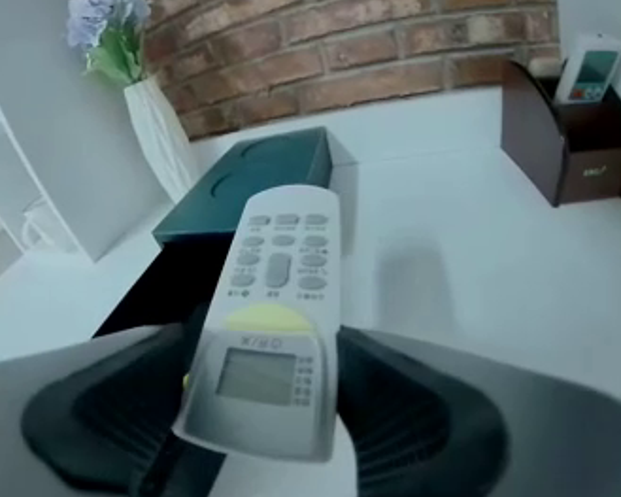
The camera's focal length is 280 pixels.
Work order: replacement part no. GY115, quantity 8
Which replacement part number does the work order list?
The work order lists part number GY115.
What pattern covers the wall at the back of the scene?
The back wall has a reddish-brown brick pattern.
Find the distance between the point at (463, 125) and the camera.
About 0.365 m
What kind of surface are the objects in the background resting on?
They are resting on a smooth white surface.
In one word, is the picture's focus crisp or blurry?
Blurry
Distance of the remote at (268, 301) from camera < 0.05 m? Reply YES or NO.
NO
